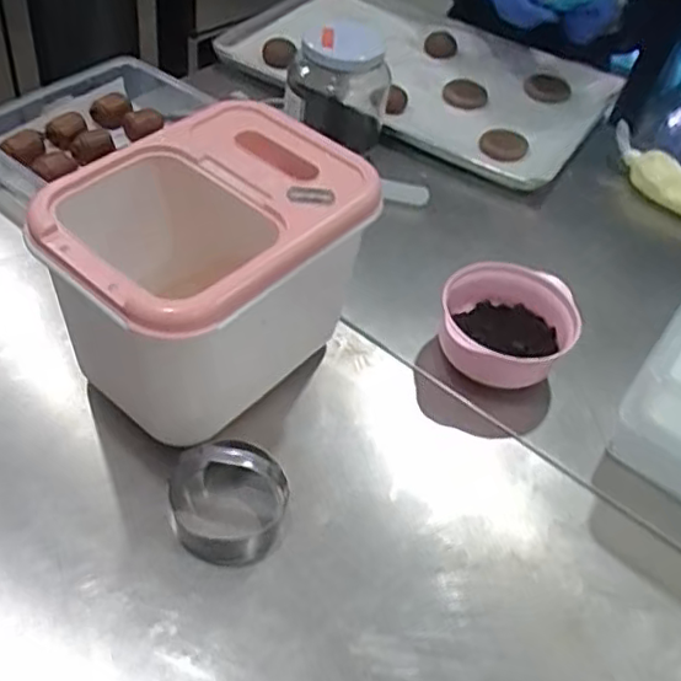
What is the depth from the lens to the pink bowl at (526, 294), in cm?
79.6
